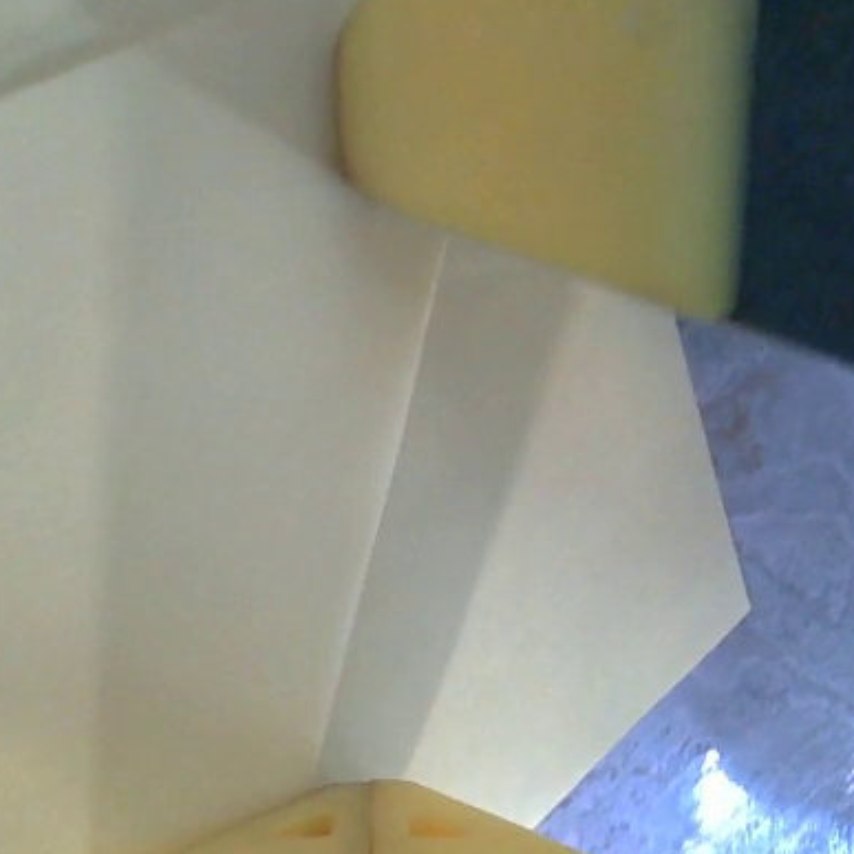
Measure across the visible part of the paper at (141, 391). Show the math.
Real size ≈ 6.8 cm
Edge pixels: (17, 93), (306, 786)
Size in pixels = √((306 − 17)² + (786 − 93)²) = 751 px
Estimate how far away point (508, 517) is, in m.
0.099
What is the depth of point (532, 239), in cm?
6.1
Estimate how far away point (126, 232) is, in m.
0.071
